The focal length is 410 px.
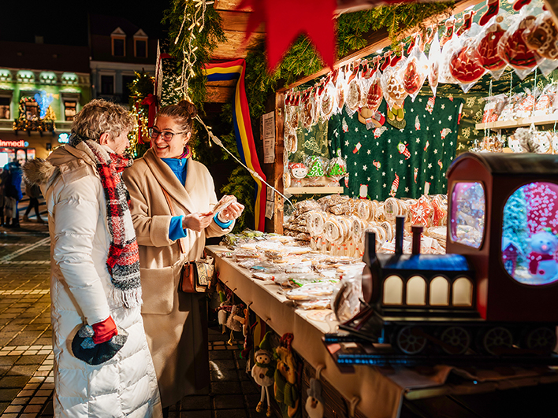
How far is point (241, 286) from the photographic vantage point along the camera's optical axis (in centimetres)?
288

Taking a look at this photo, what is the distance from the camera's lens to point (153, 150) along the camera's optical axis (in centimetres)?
279

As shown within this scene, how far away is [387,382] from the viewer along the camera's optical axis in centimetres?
130

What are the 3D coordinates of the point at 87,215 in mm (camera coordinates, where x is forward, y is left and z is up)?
(1900, 910, -30)

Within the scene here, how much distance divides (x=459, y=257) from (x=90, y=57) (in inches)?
1359

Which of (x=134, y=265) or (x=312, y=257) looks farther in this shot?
(x=312, y=257)

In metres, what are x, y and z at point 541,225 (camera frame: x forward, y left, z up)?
(1.31, -0.81, -0.05)

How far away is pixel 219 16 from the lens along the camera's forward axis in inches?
128

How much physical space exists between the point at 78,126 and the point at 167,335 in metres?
1.41

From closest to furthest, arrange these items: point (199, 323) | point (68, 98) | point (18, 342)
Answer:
point (199, 323) < point (18, 342) < point (68, 98)

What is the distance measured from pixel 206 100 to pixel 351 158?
2.00 metres

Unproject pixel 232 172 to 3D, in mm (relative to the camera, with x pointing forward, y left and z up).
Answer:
(4526, 516, 412)

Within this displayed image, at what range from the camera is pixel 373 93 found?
9.83 ft

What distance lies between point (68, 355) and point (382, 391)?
152 cm

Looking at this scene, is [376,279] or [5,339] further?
[5,339]

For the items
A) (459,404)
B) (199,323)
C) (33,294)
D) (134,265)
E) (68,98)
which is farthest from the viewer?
(68,98)

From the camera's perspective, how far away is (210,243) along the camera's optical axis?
4.49 m

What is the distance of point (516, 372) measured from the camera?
1296 mm

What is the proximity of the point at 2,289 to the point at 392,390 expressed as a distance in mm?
6337

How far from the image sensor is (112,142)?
2216 millimetres

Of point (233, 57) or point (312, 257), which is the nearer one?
point (312, 257)

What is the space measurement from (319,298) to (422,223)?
1.98 metres

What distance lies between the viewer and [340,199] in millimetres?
4373
